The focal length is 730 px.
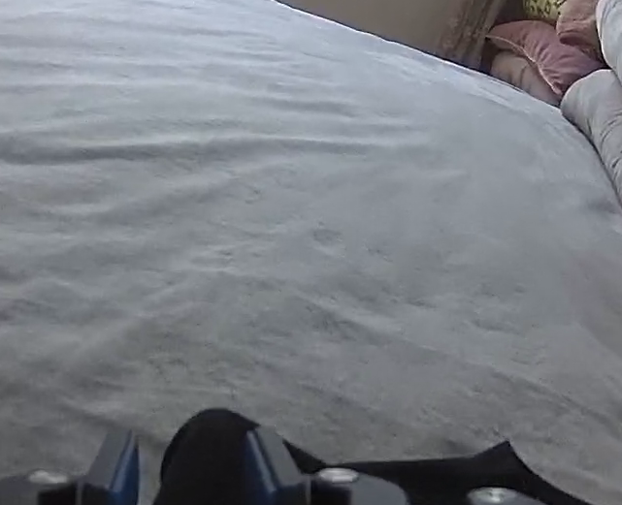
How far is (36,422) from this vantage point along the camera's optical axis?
211mm

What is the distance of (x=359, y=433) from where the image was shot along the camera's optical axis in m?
0.270

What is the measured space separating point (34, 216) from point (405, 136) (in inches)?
17.71

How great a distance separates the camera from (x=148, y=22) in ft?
2.492

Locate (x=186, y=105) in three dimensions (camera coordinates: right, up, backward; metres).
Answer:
(-0.093, 0.113, -0.542)

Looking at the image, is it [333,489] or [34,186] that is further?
[34,186]

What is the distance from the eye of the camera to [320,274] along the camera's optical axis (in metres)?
0.372

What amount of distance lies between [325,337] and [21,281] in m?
0.134

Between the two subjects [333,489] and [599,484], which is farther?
[599,484]

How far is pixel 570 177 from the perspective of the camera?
0.815 metres

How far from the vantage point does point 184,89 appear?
58.4 cm

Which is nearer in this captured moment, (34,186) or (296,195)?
(34,186)

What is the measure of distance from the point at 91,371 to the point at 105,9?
2.056 ft

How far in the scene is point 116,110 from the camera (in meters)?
0.481

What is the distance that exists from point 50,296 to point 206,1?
0.852 m

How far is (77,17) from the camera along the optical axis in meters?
0.687

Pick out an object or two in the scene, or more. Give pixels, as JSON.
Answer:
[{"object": "black garment", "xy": [202, 462]}]

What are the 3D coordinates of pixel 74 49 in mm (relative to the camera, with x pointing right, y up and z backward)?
(-197, 175, -579)
